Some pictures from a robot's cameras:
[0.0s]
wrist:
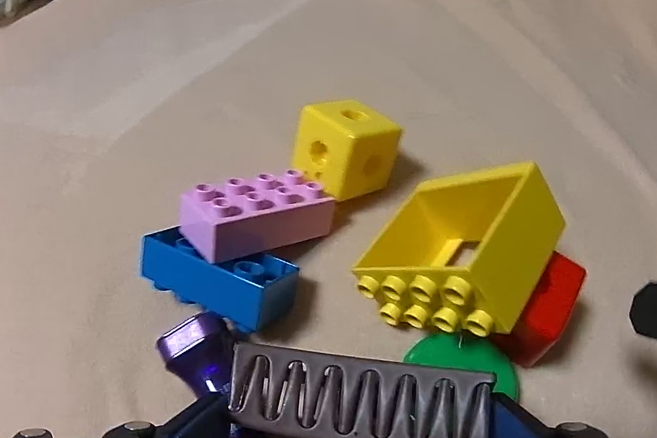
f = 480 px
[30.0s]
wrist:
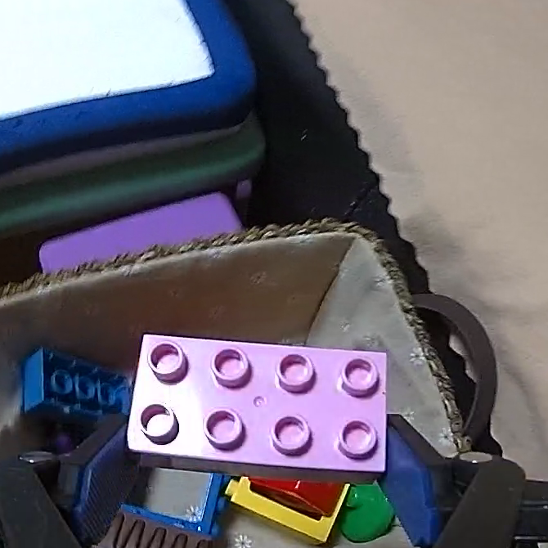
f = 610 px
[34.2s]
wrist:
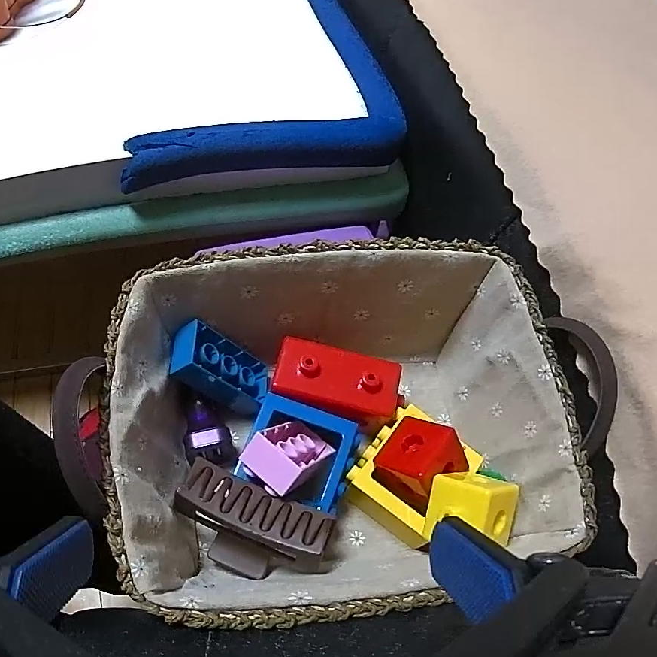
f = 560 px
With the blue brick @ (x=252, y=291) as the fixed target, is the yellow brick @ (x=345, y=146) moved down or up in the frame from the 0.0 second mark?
down
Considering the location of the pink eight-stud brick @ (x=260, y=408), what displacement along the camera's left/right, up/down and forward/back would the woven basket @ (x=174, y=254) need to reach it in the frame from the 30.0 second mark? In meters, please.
right: 0.04 m / down: 0.04 m / back: 0.17 m
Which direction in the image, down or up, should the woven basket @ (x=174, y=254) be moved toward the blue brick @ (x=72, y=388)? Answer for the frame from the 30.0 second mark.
down
